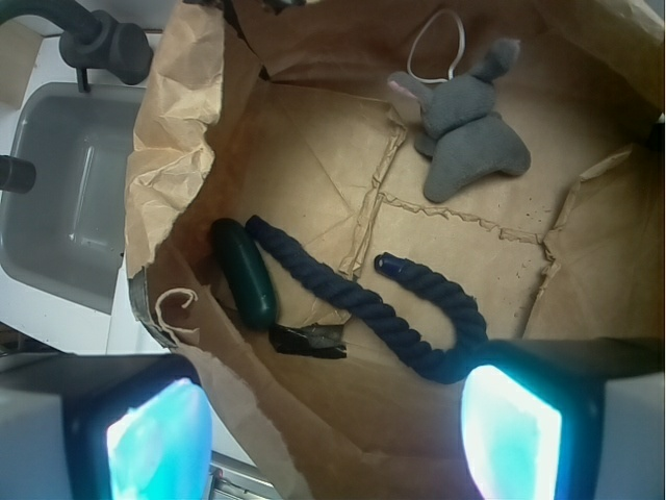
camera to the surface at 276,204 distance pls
Around 22.9 centimetres.
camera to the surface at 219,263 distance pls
Around 22.0 centimetres.
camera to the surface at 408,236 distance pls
Around 21.4 centimetres.
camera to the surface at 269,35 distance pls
Around 17.7 centimetres.
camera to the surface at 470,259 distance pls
Around 20.7 centimetres.
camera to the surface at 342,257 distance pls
Around 21.9 centimetres.
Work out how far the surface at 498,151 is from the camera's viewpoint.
Around 17.7 centimetres.
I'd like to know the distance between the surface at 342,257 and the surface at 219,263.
Around 7.9 centimetres.
